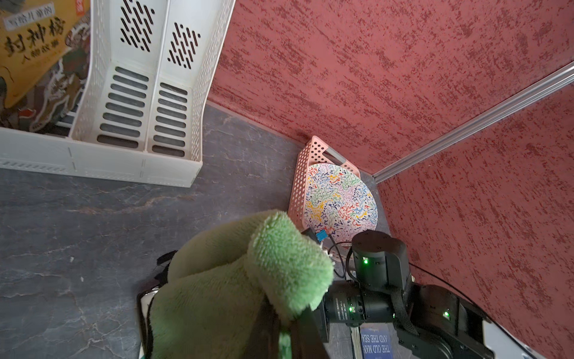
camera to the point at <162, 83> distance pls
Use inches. 18.4 inches or so.
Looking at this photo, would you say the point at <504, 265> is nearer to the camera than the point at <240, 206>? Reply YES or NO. NO
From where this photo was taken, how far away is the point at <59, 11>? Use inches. It's about 9.4 inches away.
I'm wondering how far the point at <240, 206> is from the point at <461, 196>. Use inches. Estimated: 29.3 inches.
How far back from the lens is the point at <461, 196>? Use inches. 27.1 inches, roughly.
